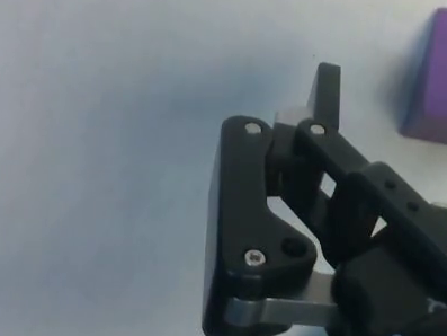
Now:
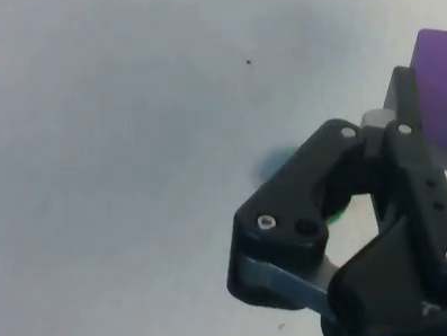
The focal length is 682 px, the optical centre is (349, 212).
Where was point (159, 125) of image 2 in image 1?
[191, 294]
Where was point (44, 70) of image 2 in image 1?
[71, 240]
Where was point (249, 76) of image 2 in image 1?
hidden
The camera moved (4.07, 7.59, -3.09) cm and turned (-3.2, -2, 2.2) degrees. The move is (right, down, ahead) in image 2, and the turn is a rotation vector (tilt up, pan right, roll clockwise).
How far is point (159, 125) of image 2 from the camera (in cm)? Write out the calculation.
Match in image 1: (191, 294)
Lens distortion: small
Without the rotation = (191, 294) rotated by (3.2, 2, -2.2) degrees = (219, 261)
Disparity in y = 261 - 125 = 136 px
Pixels from centre = 261 - 212 = 49 px
Depth = (focal length · move down - pixels from centre · move ahead) / disparity = (682 · 7.59 - 49 · (-3.09)) / 136 = (5176.38 - (-151.41)) / 136 = 5327.79 / 136 = 39.2 cm
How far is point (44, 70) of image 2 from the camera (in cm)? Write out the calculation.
Match in image 1: (71, 240)
Lens distortion: small
Without the rotation = (71, 240) rotated by (3.2, 2, -2.2) degrees = (99, 212)
Disparity in y = 212 - 70 = 142 px
Pixels from centre = 212 - 212 = 0 px
Depth = (focal length · move down - pixels from centre · move ahead) / disparity = (682 · 7.59 - 0 · (-3.09)) / 142 = (5176.38 - 0) / 142 = 5176.38 / 142 = 36.5 cm
